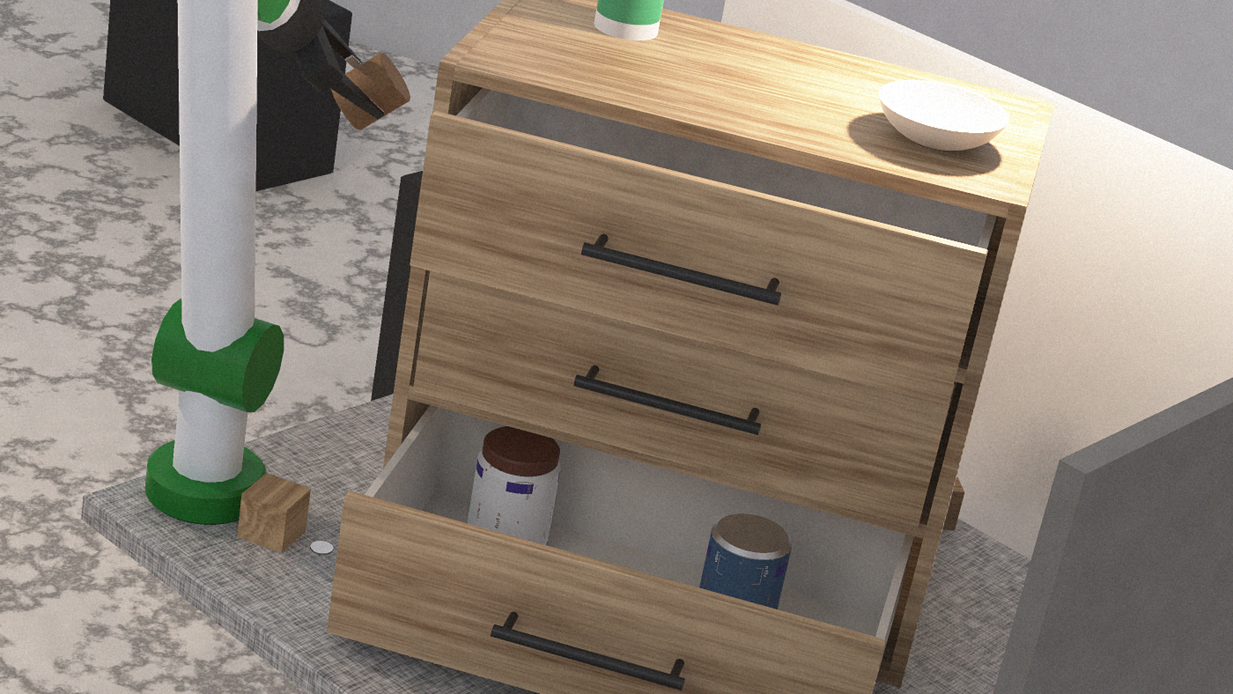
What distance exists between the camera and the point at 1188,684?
5.896 ft

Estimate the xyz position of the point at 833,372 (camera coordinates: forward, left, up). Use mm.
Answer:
(2038, -182, -22)

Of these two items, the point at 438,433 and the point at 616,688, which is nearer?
the point at 616,688

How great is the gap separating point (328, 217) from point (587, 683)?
286.9cm

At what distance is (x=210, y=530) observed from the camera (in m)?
2.288

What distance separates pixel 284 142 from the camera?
4910 mm

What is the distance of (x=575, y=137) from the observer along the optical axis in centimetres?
230.9

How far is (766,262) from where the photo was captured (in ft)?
6.600

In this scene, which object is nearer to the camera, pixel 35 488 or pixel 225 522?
pixel 225 522

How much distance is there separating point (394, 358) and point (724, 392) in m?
1.556

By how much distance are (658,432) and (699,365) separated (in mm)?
80

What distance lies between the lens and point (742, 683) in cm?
205.9

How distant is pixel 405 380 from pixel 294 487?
15.8 cm

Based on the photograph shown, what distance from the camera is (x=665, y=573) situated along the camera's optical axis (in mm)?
2319

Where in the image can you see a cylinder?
[376,87]

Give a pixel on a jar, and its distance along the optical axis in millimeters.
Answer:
(516, 483), 2244 millimeters

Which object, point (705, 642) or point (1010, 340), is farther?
point (1010, 340)

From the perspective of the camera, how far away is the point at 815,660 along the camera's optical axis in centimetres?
203.1

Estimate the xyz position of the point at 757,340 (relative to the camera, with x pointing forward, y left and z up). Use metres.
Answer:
(2.043, -0.119, 0.006)
